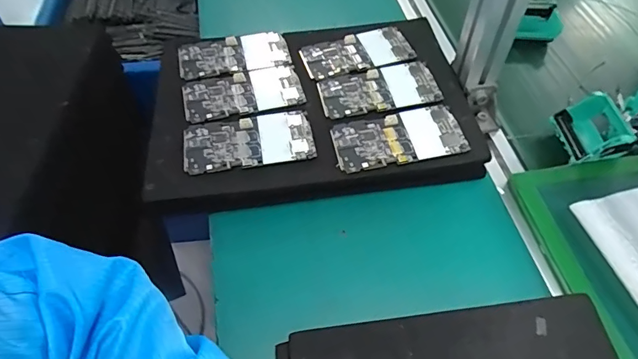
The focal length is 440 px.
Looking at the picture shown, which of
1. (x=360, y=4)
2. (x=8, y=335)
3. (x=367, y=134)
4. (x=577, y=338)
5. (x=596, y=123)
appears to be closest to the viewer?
(x=8, y=335)

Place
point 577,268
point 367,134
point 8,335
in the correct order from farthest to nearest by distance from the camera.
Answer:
point 367,134
point 577,268
point 8,335

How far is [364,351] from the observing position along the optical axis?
0.35m

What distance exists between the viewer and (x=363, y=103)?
1.618ft

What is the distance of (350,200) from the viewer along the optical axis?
45.5cm

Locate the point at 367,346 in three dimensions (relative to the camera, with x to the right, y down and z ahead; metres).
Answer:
(0.038, 0.133, 0.353)

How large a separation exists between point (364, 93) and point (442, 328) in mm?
266

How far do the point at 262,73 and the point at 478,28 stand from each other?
0.789 ft

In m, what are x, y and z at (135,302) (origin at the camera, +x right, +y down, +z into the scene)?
(-0.134, 0.090, 0.325)

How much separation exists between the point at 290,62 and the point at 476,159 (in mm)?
242

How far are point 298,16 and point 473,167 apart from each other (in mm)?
794

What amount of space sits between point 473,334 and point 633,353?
0.400 ft

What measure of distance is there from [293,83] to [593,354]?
38.4 cm

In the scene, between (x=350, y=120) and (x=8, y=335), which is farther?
(x=350, y=120)

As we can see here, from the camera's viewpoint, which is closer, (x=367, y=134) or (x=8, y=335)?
(x=8, y=335)

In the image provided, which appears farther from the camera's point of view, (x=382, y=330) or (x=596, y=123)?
(x=596, y=123)

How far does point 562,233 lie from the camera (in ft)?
1.36

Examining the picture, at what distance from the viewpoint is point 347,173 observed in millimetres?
441

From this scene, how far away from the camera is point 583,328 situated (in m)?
0.35

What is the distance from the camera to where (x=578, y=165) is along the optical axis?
0.47 m

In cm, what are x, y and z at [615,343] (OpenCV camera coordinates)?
(23.1, 12.8, 34.6)

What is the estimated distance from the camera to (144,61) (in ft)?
2.36

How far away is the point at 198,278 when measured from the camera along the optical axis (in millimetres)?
1126
